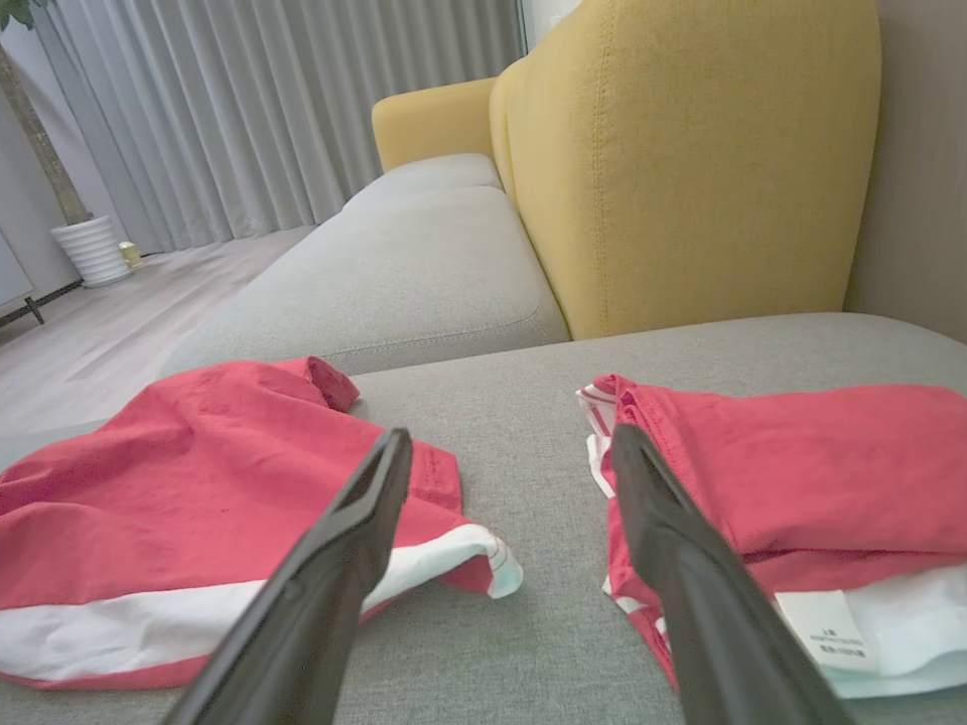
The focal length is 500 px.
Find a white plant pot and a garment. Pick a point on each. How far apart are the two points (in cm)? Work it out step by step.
White plant pot: pixel (89, 243), depth ≈ 284.3 cm
Garment: pixel (94, 567), depth ≈ 22.9 cm
Gap across the image ≈ 247.1 cm
Depth gap = 284.3 - 22.9 = 261.4 cm
Straight-line distance = sqrt(gap across the image^2 + depth gap^2) = sqrt(247.1^2 + 261.4^2) = 359.7 cm
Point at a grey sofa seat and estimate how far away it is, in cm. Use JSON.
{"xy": [411, 285], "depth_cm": 69.2}
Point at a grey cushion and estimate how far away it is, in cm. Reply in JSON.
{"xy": [528, 658], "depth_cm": 19.3}
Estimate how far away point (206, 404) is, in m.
0.288
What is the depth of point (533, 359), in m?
0.426
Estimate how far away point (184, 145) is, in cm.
325.6
